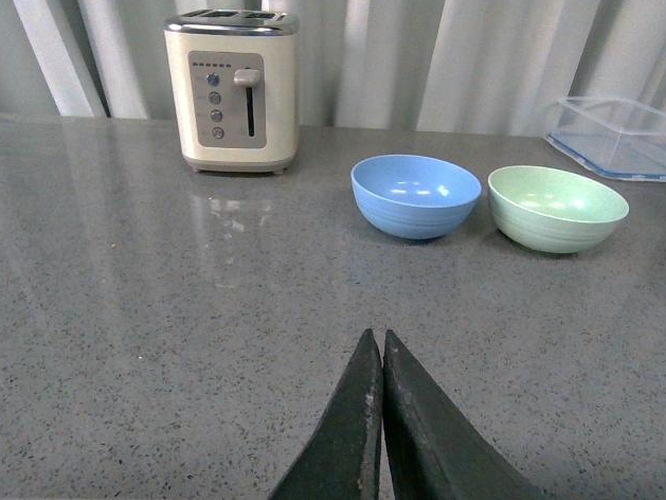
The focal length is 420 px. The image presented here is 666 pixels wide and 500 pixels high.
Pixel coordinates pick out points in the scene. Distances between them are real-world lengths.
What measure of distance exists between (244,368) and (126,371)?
0.077 metres

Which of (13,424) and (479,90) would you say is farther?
(479,90)

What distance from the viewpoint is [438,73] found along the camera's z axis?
28.74 inches

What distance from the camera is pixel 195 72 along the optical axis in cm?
48.0

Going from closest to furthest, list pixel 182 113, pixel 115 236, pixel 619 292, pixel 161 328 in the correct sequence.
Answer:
pixel 161 328 < pixel 619 292 < pixel 115 236 < pixel 182 113

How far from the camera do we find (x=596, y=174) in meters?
0.640

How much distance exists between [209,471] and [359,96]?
2.205 feet

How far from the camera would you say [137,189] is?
525mm

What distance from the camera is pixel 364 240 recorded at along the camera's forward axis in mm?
435

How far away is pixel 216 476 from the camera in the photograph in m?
0.219

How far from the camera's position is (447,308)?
0.348 metres

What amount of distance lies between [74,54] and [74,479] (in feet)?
2.424

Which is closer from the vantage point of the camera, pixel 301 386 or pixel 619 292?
pixel 301 386

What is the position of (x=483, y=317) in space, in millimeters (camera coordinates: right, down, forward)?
(122, 55, 341)

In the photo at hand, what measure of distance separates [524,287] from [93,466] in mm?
349

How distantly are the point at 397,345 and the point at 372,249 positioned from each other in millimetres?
332

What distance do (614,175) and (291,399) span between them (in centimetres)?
60.6

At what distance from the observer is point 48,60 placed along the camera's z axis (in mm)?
716

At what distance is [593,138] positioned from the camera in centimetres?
65.4

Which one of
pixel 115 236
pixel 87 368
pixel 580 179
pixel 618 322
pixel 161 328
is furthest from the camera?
pixel 580 179

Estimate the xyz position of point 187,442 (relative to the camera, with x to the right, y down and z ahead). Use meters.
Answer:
(-0.082, 0.108, 0.235)

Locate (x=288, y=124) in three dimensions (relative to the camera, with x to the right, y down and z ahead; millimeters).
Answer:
(-56, -158, 534)

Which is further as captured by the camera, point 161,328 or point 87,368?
point 161,328
